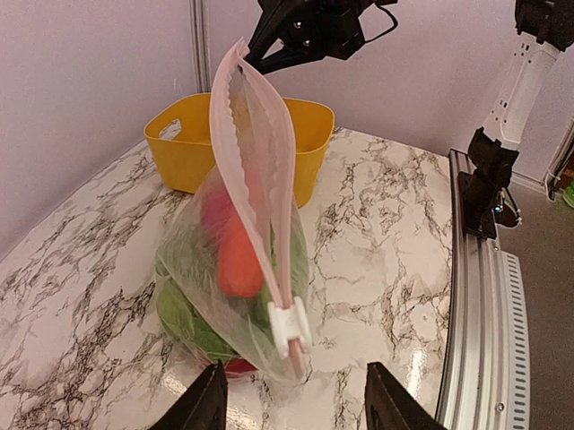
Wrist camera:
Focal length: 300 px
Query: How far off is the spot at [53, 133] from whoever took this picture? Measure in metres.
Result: Roughly 0.448 meters from the viewpoint.
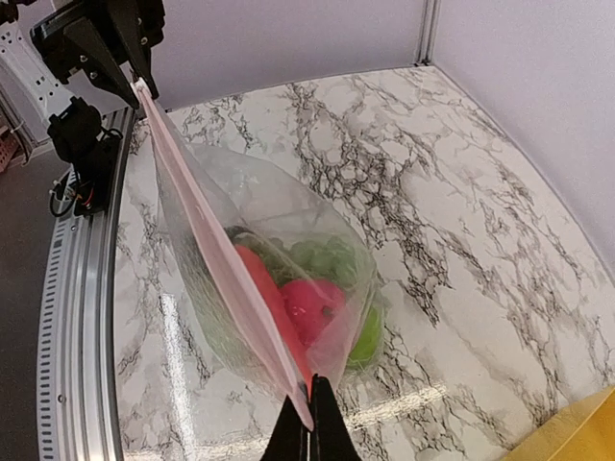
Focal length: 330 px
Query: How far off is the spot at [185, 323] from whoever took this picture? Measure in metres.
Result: Roughly 0.371 meters from the viewpoint.
